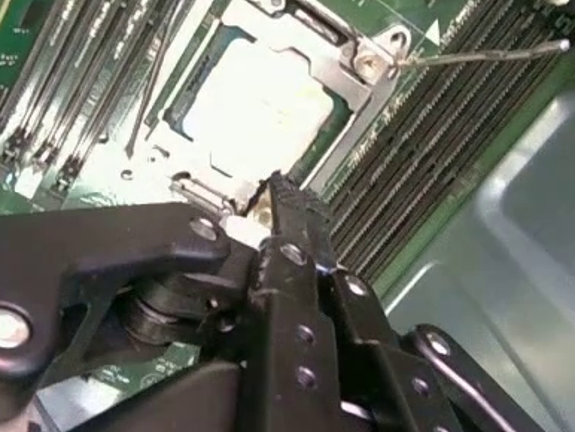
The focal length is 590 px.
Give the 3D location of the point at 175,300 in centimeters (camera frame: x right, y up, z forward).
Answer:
(-2.0, -1.5, 10.4)

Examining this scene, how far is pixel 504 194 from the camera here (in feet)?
0.762

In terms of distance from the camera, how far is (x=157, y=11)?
19.8cm

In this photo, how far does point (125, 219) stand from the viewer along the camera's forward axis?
0.101 metres

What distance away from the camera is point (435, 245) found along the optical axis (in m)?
0.246

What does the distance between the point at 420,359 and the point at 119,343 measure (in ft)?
0.173

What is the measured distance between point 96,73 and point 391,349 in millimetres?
150

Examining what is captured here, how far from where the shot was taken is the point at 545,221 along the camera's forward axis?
0.674ft

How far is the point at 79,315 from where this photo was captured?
0.091 meters

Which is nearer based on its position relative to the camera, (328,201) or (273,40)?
(273,40)

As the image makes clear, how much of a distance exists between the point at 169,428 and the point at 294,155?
0.157 meters

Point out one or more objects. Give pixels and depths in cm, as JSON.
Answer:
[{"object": "thin lever", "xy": [486, 55], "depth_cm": 21.6}]

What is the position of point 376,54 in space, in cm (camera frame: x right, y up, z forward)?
(3.0, 5.5, 20.9)

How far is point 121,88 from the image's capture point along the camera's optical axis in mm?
207

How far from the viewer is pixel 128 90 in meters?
0.207

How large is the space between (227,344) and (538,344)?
11.6 cm

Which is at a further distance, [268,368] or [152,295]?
[152,295]

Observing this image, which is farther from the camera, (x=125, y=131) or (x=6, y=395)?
(x=125, y=131)
